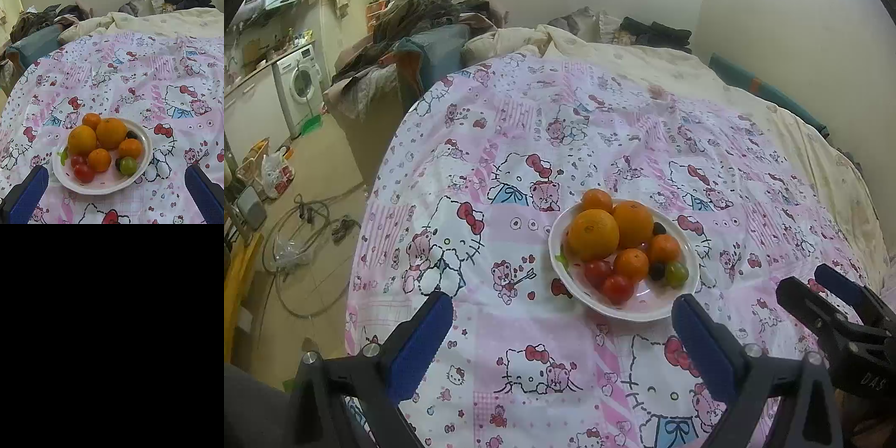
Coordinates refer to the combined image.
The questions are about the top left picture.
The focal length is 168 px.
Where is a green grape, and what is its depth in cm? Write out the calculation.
Pixel: (128, 166)
Endpoints: (128, 176), (128, 156)
Span in the image = 176 − 156 = 20 px
True span ≈ 3.4 cm
Depth = focal length × true span / span in the image = 168 × 3.4 / 20 = 28.6 cm
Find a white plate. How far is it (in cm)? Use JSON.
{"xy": [93, 188], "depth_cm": 27.0}
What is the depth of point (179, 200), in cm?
22.8
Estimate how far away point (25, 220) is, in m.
0.068
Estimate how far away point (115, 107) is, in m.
0.428
